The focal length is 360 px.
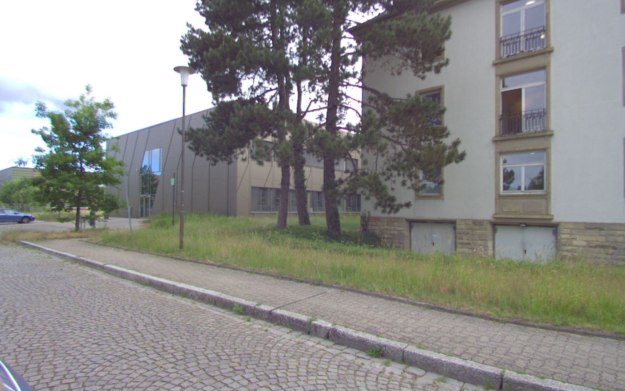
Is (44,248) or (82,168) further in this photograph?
(82,168)

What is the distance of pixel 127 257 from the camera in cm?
1055

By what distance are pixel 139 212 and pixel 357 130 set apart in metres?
33.7

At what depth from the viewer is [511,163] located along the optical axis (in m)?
20.5

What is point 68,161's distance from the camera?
1712 cm

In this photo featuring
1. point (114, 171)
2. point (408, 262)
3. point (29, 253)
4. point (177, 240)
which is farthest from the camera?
point (114, 171)

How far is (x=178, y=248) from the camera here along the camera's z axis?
1084cm

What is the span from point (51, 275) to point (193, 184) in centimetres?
2599

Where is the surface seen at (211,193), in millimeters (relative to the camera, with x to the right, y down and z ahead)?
(-8844, -147, 31484)

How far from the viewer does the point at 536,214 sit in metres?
16.1

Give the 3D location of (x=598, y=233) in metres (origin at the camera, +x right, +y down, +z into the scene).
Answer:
(11.27, 1.43, 14.71)

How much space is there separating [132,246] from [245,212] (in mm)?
17730

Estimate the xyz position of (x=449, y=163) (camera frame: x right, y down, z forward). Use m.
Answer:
(5.29, -1.21, 14.22)

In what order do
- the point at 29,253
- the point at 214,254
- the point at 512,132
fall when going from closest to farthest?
the point at 214,254 → the point at 29,253 → the point at 512,132

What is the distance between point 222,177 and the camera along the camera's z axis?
30.5 m

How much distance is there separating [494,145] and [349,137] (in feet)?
26.3

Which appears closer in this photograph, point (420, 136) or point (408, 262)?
point (408, 262)

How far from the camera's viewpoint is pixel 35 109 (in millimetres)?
17885

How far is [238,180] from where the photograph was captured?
29.4m

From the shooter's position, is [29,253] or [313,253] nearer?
[313,253]

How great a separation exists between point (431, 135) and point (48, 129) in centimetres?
1907

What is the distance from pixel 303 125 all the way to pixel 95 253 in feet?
25.8

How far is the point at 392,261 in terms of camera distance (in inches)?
371
